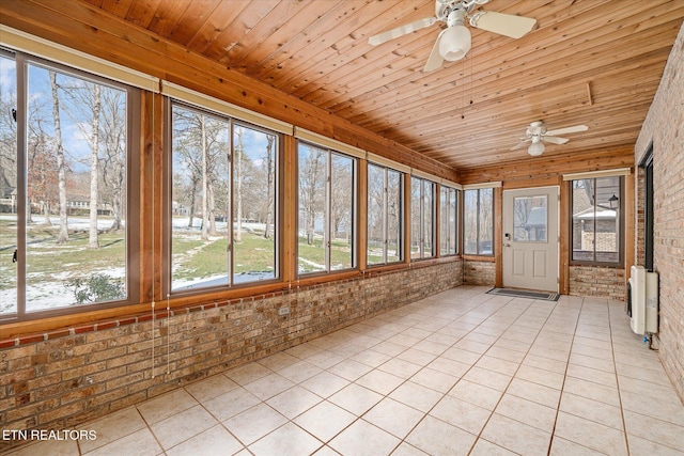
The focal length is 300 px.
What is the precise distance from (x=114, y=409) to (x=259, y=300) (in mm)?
1296

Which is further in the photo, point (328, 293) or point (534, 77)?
point (328, 293)

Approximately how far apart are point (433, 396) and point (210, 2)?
3265 mm

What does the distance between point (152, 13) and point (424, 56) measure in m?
2.12

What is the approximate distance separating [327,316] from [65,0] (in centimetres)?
352

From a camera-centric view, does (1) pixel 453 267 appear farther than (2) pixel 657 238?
Yes

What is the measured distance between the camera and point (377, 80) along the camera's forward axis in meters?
3.08

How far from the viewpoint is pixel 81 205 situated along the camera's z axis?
84.1 inches

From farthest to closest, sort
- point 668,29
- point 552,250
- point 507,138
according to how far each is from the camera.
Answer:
point 552,250
point 507,138
point 668,29

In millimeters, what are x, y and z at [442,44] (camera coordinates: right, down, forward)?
(605, -1100, 1815)

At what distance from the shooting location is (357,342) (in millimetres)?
3465

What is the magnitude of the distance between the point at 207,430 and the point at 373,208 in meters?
3.48

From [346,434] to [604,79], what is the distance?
3915mm

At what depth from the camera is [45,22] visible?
1902 mm

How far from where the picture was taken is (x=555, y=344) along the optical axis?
3428 mm

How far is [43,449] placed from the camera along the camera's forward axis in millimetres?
1773

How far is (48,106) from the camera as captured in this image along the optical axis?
1994 millimetres

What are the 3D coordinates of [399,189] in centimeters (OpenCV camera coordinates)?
(101, -68, 534)

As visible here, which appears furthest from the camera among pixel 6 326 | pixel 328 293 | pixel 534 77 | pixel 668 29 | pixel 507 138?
pixel 507 138

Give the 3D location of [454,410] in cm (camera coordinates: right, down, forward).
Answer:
(81, 131, 217)

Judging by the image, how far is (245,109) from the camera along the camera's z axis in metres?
2.91

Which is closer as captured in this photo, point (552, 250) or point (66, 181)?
point (66, 181)

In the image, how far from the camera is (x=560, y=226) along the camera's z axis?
6008 mm
